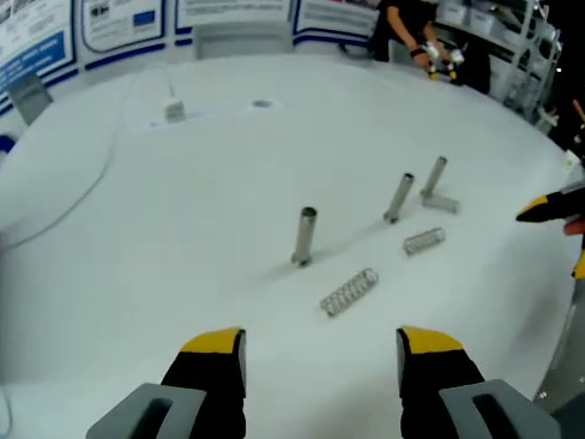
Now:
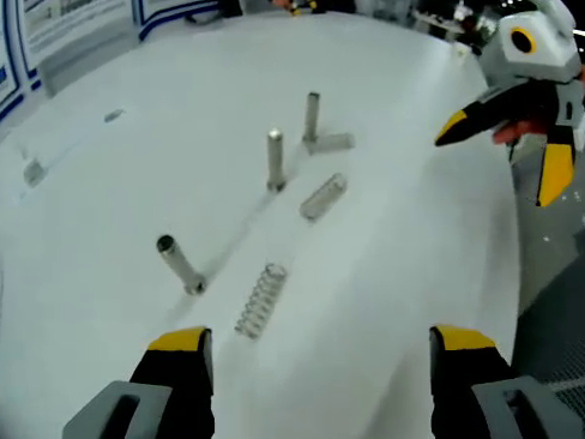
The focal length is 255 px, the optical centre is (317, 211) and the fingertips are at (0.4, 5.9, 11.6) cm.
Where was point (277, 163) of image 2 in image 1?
[400, 200]
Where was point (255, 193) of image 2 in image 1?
[372, 217]
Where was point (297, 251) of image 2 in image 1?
[390, 272]
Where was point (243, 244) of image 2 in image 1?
[352, 248]
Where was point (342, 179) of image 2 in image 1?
[442, 233]
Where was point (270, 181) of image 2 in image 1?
[387, 213]
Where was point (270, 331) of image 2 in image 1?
[344, 318]
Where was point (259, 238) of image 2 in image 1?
[365, 249]
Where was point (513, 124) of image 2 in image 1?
[583, 220]
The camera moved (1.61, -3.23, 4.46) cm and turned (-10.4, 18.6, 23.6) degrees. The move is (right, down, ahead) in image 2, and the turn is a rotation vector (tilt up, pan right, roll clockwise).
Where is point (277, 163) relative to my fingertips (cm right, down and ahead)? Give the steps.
Match in image 1: (400, 200)
Lens distortion: too large to triangulate
Estimated depth ≈ 20.2 cm
Right of the camera = (x - centre x) · depth / focal length = (277 - 317) · 20.2 / 255 = -3.2 cm
Down from the camera = (y - centre y) · depth / focal length = (163 - 211) · 20.2 / 255 = -3.8 cm
Offset = (right, down, depth) - fingertips = (-3.2, -3.8, 20.2) - (0.4, 5.9, 11.6) = (-3.6, -9.7, 8.6) cm
Between the fingers? no
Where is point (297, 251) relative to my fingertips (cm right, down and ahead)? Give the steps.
Match in image 1: (390, 272)
Lens distortion: small
Without the rotation = (390, 272) rotated by (10.4, -18.6, -23.6) degrees = (315, 208)
Parallax in y = 208 - 251 = -43 px
Pixels from centre = 208 - 211 = -3 px
Depth = (focal length · move down - pixels from centre · move ahead) / parallax = (255 · (-3.23) - (-3) · 4.46) / (-43) = (-823.65 - (-13.38)) / (-43) = -810.27 / (-43) = 18.8 cm
Right of the camera = (x - centre x) · depth / focal length = (297 - 317) · 18.8 / 255 = -1.5 cm
Down from the camera = (y - centre y) · depth / focal length = (251 - 211) · 18.8 / 255 = 2.9 cm
Offset = (right, down, depth) - fingertips = (-1.5, 2.9, 18.8) - (0.4, 5.9, 11.6) = (-1.9, -3.0, 7.2) cm
Between the fingers? no
